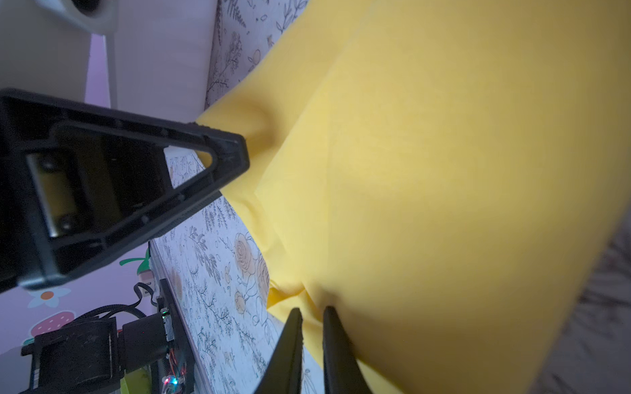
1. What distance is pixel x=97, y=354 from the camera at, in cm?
29.2 cm from the camera.
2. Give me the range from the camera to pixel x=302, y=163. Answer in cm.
About 9.0 cm.
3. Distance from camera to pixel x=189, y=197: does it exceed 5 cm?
Yes.
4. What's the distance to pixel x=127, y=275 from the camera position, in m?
About 0.573 m.
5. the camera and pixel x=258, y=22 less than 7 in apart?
Yes.
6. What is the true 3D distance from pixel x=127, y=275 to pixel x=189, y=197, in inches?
That's roughly 26.3 in.
